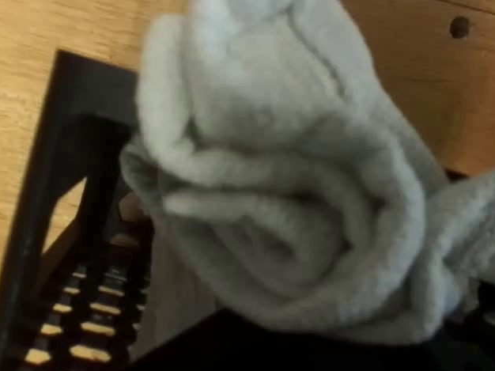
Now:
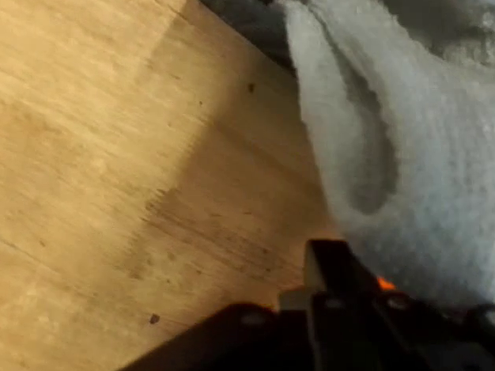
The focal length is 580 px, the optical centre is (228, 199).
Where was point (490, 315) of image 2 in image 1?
on the gripper
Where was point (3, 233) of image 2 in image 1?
out of view
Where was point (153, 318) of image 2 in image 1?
out of view
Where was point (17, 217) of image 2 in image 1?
out of view
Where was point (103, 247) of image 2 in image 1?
out of view
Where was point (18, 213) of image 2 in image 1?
out of view
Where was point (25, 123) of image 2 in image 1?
out of view
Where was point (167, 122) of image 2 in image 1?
out of view
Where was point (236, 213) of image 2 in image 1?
out of view
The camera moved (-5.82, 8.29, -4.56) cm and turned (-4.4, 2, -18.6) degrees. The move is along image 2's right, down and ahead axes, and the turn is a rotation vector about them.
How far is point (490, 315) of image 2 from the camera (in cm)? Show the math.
Match in image 1: it moves with the camera, so can't triangulate
Estimated depth ≈ 12.2 cm
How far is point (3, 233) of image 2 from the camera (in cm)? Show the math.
Match in image 1: out of view, so can't triangulate
Estimated depth ≈ 32.1 cm
